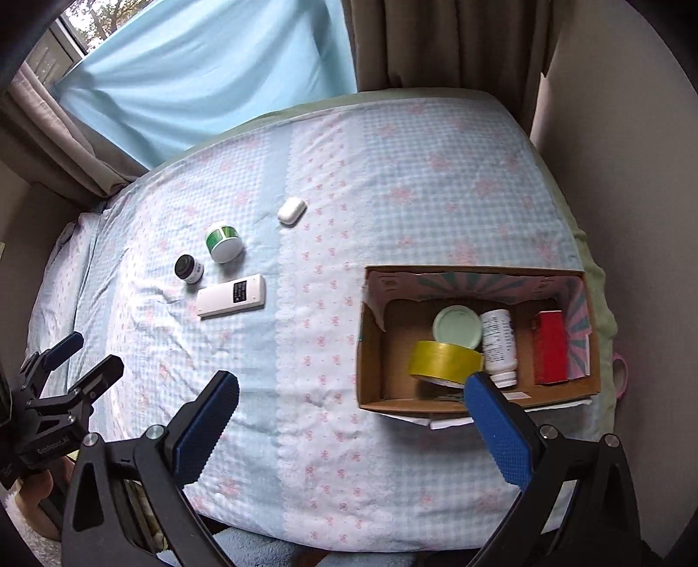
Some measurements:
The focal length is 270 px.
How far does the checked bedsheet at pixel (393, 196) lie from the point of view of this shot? 0.471 metres
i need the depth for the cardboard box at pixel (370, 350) 0.339 metres
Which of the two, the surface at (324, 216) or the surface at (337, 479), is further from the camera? the surface at (324, 216)
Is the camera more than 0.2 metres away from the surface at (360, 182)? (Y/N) Y
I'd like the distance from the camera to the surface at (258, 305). 0.461 metres
